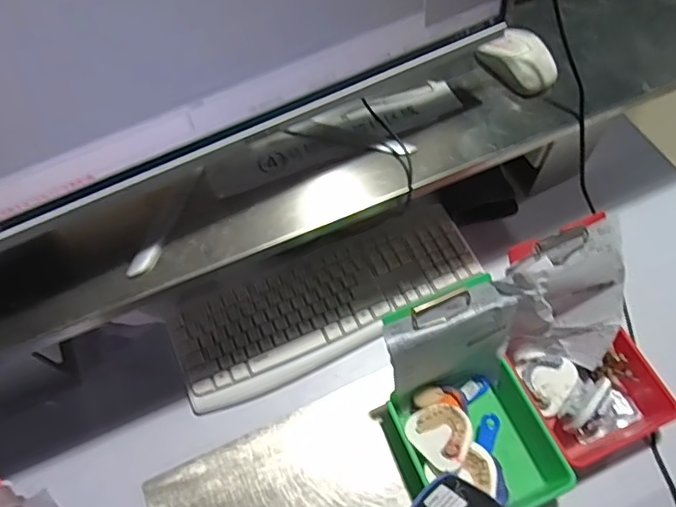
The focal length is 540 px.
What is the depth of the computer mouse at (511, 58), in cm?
62.5
